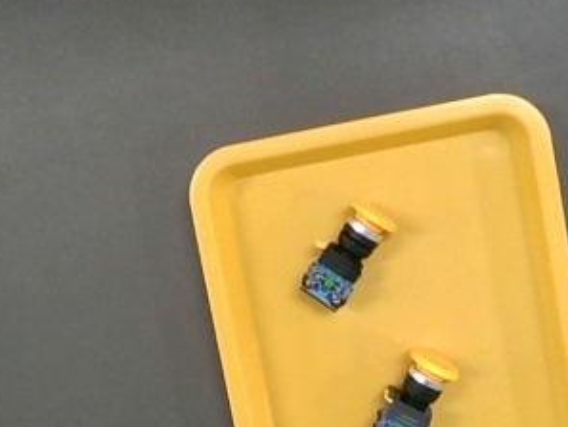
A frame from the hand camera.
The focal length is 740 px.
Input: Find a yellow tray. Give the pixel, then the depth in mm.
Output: <257, 420>, 565 mm
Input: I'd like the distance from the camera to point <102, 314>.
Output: Roughly 601 mm
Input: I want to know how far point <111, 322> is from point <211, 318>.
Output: Roughly 83 mm
